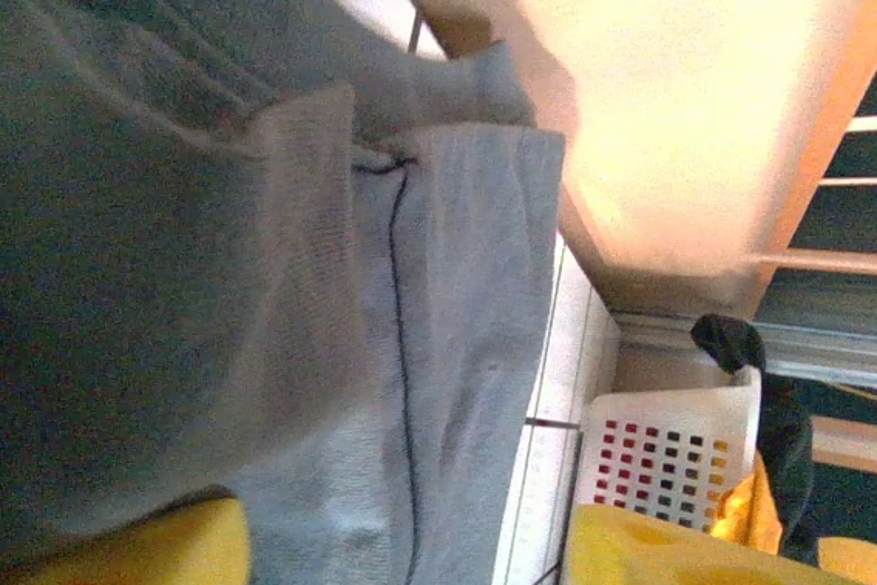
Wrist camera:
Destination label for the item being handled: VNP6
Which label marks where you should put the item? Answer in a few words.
Label VNP6

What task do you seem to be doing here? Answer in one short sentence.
I seem to be handling laundry.

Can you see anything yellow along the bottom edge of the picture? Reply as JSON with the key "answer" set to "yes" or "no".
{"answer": "yes"}

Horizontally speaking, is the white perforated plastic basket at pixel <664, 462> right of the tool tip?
yes

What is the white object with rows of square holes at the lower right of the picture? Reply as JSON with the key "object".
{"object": "plastic basket"}

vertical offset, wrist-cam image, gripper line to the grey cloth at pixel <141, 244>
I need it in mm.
Moving 45 millimeters up aligns it.

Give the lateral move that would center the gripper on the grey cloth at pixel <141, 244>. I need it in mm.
From here, 34 millimeters left.

